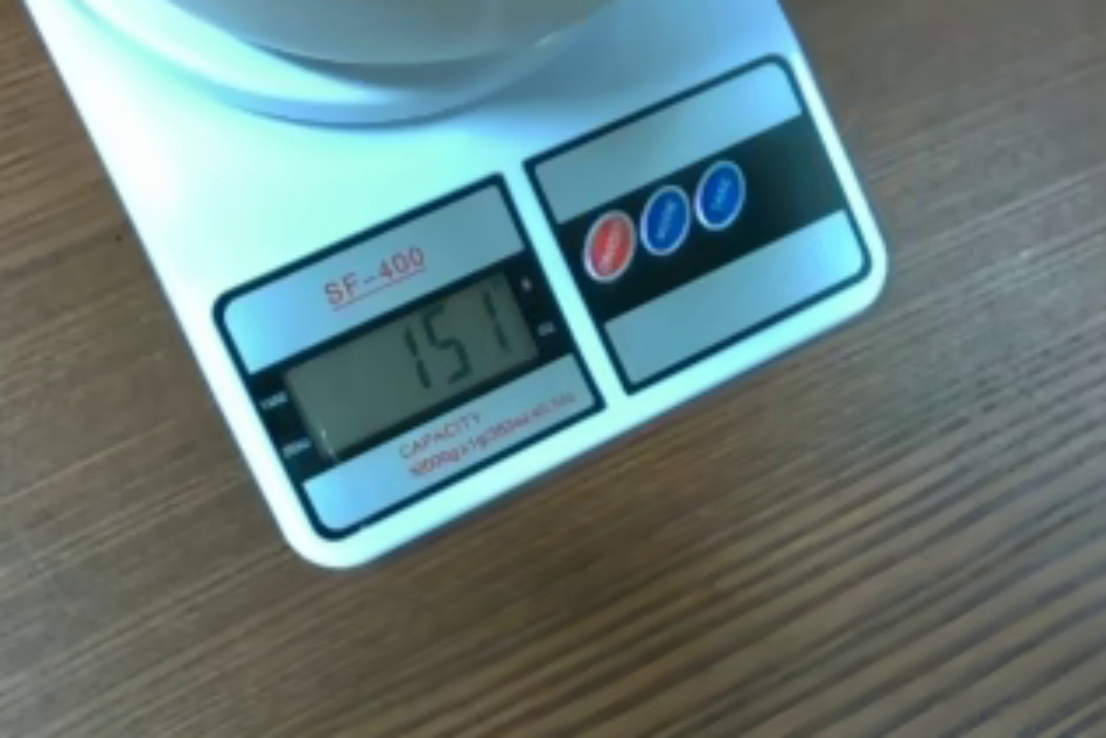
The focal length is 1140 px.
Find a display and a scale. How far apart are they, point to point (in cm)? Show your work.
Display: pixel (456, 341), depth ≈ 24.2 cm
Scale: pixel (488, 250), depth ≈ 24.3 cm
Offset in the image plane ≈ 2.1 cm
Depth offset = 24.3 − 24.2 = 0.1 cm
Distance = √(offset in the image plane² + depth offset²) = √(2.1² + 0.1²) = 2.1 cm
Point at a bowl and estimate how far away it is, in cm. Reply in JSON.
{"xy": [341, 15], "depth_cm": 16.9}
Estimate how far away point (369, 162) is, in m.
0.238
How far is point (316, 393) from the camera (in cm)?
23.5
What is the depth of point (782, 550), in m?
0.269
